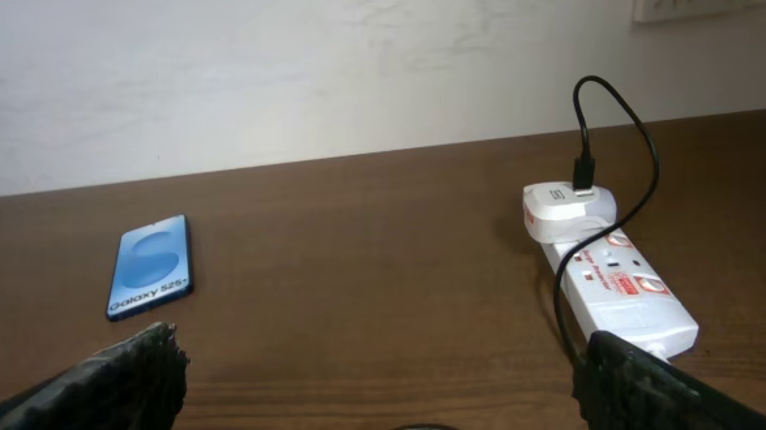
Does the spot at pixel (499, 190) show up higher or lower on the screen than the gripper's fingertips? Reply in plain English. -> The spot at pixel (499, 190) is higher in the shot.
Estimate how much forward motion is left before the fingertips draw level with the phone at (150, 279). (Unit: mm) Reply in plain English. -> To be level with the phone at (150, 279), the gripper must still advance 263mm.
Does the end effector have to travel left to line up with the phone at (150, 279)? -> yes
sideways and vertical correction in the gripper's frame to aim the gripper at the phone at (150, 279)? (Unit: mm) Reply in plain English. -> In the tool frame, pointing the fingers straight at the phone at (150, 279) calls for a shift of 228mm to the left and 173mm down.
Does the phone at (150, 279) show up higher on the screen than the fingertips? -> Yes.
